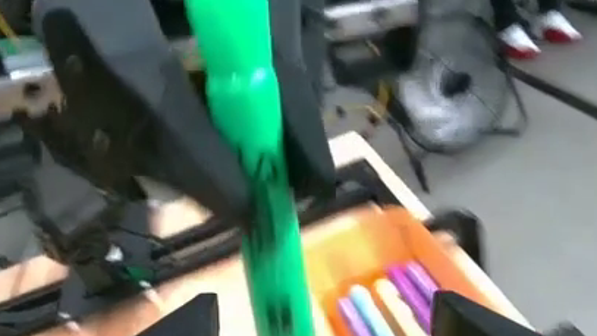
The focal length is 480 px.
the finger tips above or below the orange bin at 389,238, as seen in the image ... Below.
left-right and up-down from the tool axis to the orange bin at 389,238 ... Right 10.0 centimetres, then down 13.3 centimetres.
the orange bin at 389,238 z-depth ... 51.2 centimetres.
